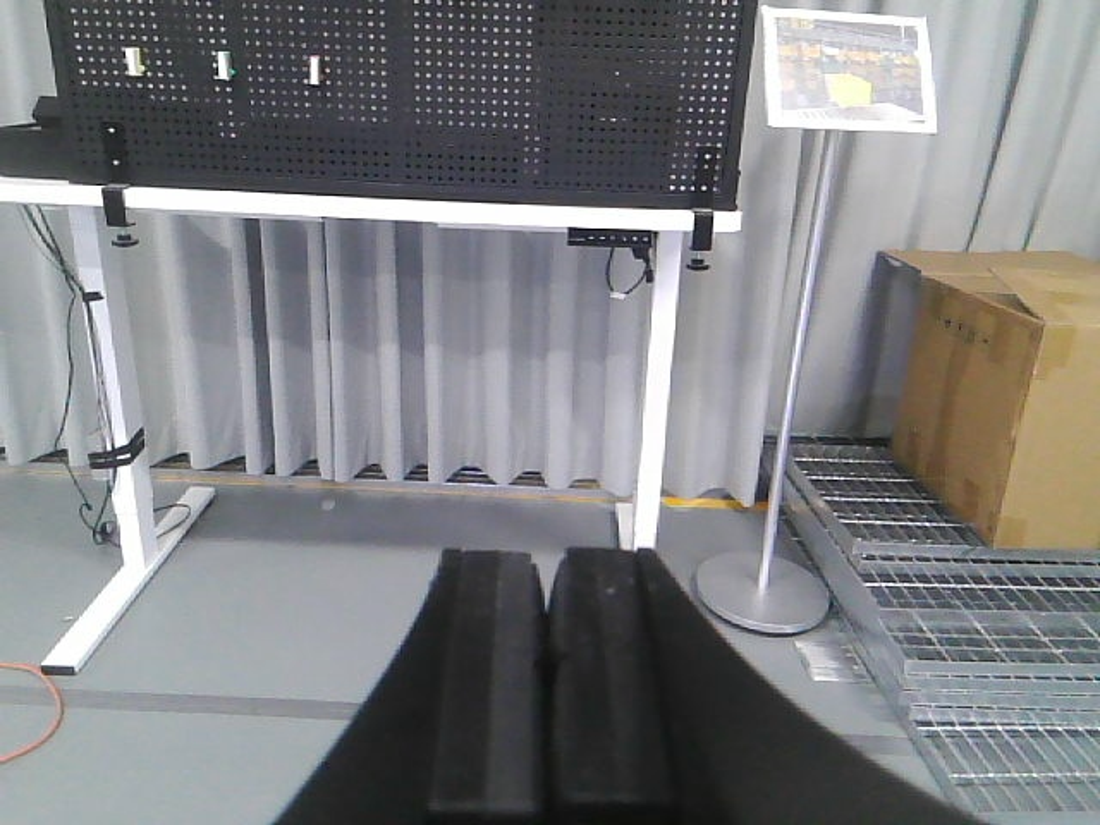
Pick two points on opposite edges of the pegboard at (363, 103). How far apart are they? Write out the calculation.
Real size: about 99.3 cm
Opposite edges: (62, 103), (743, 103)
Size in the image = 743 - 62 = 681 px
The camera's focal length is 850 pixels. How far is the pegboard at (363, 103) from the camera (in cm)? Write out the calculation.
Depth = focal length * real size / size in the image = 850 * 99.3 / 681 = 123.9 cm
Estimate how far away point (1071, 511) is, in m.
1.629
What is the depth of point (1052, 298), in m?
1.695
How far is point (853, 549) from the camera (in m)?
1.676
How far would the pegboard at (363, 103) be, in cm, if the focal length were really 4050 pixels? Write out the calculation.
Depth = focal length * real size / size in the image = 4050 * 99.3 / 681 = 590.6 cm
